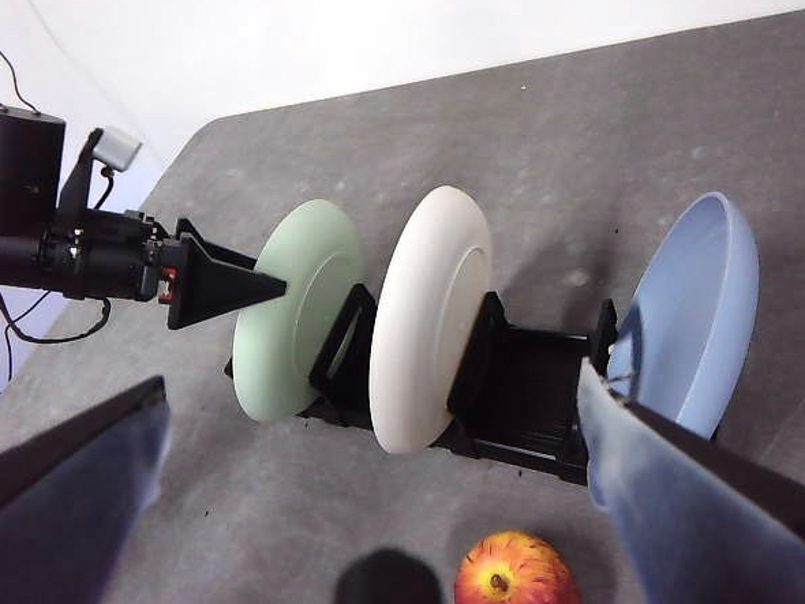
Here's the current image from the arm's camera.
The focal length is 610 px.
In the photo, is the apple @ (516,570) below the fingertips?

Yes.

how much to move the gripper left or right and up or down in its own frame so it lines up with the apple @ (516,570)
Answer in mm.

In the gripper frame, pointing the fingers straight at the apple @ (516,570) calls for a shift of 82 mm right and 223 mm down.

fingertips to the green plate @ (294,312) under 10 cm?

No

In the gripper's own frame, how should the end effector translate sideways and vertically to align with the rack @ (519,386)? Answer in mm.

Aligning the claw with the rack @ (519,386) in the tool frame takes 116 mm right and 197 mm down.

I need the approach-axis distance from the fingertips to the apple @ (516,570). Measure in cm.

16 cm.

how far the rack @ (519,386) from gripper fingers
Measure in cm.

approx 40 cm

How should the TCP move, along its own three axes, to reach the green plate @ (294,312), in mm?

Shift 65 mm left, 125 mm down and 313 mm forward.

